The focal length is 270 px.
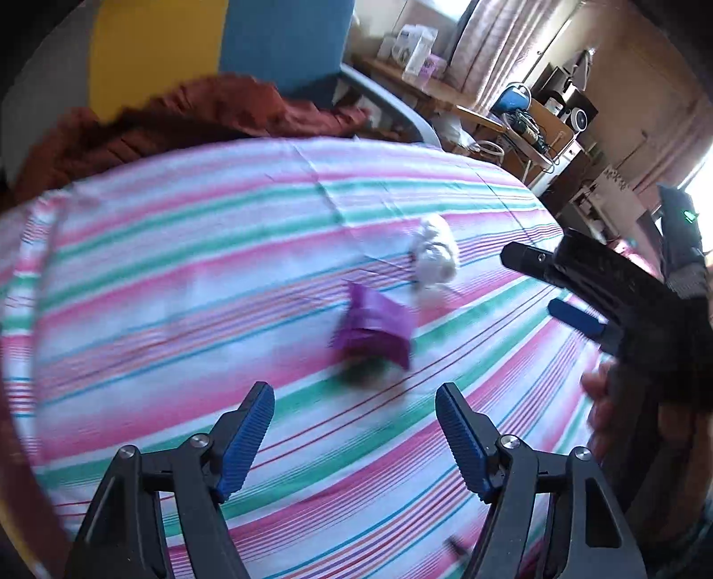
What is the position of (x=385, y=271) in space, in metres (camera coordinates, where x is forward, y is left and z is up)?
(0.238, -0.027, 0.035)

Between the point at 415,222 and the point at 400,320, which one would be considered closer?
the point at 400,320

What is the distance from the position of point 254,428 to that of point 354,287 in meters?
0.130

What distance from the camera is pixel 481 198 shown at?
381 millimetres

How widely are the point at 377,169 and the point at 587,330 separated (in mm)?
296

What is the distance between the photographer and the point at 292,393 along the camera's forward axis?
16.5cm

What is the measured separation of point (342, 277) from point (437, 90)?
0.956m

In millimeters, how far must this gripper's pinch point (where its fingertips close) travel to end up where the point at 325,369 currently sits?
54

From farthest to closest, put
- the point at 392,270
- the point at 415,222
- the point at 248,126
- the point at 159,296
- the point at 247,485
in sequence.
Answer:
the point at 248,126, the point at 415,222, the point at 392,270, the point at 159,296, the point at 247,485

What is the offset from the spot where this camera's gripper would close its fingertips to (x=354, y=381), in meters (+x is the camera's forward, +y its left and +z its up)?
(0.052, 0.000, -0.013)

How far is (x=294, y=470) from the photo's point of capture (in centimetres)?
14.1

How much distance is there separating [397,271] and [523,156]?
1.922 m

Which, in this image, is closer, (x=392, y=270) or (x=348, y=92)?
(x=392, y=270)

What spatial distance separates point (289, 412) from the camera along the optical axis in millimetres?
159

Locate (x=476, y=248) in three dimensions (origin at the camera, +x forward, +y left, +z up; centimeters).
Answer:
(30.3, -14.8, 7.7)

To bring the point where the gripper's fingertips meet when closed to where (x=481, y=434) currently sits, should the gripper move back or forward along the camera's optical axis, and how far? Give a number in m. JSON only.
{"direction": "back", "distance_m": 0.057}

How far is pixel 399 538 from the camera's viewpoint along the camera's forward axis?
133 mm

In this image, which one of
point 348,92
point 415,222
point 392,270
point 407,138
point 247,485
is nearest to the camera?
point 247,485

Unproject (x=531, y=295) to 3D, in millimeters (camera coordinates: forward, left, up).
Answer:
(303, -230, 20)

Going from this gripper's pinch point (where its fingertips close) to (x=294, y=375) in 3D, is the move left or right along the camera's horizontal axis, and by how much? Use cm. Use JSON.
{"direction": "left", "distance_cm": 3.9}

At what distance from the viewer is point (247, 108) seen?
0.307 metres

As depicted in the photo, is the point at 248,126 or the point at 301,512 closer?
the point at 301,512

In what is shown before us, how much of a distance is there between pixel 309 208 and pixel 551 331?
0.324 m

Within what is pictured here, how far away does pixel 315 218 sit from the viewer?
24.2 cm

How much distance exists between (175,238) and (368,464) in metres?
0.225

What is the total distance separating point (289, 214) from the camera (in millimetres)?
234

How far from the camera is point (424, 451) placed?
0.560 ft
